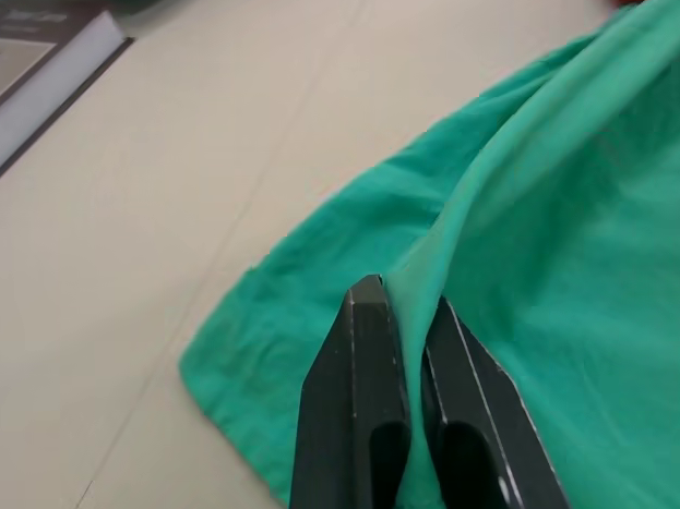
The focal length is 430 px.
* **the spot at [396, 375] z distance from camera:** 6 centimetres
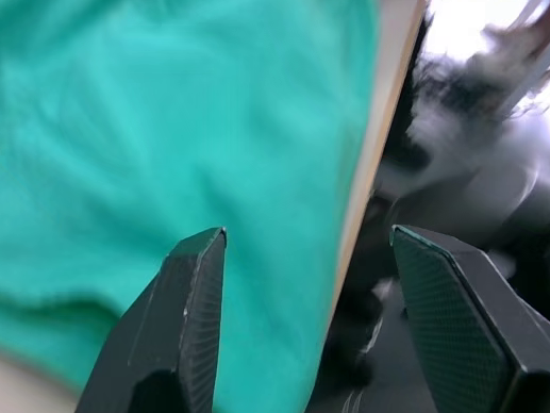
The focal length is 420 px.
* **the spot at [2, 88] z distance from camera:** 21 centimetres
